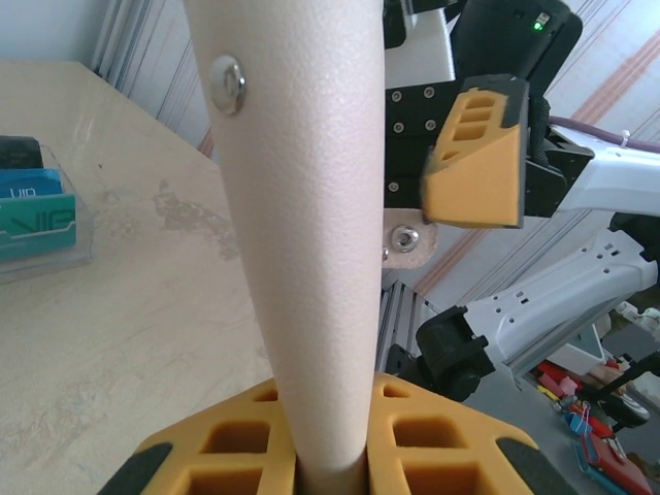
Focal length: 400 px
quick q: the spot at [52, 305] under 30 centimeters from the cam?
No
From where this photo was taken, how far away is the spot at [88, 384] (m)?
Approx. 0.333 meters
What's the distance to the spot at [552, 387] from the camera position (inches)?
Approx. 32.1 inches
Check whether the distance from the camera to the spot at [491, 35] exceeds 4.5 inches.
Yes
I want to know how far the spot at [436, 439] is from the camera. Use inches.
Approx. 2.8 inches
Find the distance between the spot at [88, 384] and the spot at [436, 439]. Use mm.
Approx. 351 millimeters
